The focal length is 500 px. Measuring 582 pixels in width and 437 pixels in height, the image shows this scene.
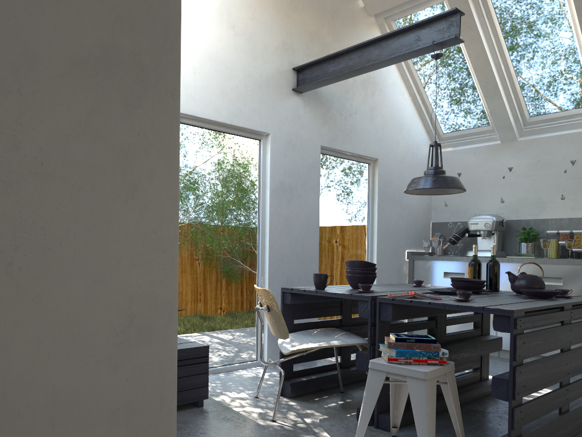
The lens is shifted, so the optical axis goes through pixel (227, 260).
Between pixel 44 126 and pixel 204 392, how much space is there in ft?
7.47

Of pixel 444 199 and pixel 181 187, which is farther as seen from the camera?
pixel 444 199

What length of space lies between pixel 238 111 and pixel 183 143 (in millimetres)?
610

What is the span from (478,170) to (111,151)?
5.45 metres

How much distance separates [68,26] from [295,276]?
3550mm

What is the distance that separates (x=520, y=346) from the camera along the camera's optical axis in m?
2.41

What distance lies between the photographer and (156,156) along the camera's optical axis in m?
1.73

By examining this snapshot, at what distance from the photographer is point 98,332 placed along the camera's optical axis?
1610 millimetres

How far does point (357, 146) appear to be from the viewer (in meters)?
5.34

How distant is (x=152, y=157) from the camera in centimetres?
172

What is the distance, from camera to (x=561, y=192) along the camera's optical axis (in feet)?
17.1

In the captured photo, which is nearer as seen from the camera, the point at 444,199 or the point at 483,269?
the point at 483,269

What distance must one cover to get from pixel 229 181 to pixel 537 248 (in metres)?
3.52

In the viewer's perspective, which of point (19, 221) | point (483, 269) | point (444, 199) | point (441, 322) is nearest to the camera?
point (19, 221)

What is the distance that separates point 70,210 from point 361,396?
111 inches

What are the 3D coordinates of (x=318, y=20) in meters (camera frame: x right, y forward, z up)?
(0.90, 4.90, 2.37)

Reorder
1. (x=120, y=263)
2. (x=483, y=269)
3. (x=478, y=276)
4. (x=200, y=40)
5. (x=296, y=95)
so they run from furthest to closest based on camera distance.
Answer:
1. (x=483, y=269)
2. (x=296, y=95)
3. (x=200, y=40)
4. (x=478, y=276)
5. (x=120, y=263)

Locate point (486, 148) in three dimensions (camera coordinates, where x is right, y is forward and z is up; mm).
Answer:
(3016, 5802, 1308)

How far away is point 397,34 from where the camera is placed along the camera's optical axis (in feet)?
12.8

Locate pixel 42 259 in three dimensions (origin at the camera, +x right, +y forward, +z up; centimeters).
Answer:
(-56, 149, 1)

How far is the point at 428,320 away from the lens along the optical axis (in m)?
3.42

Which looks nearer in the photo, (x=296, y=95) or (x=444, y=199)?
(x=296, y=95)

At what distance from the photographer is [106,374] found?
1.63m
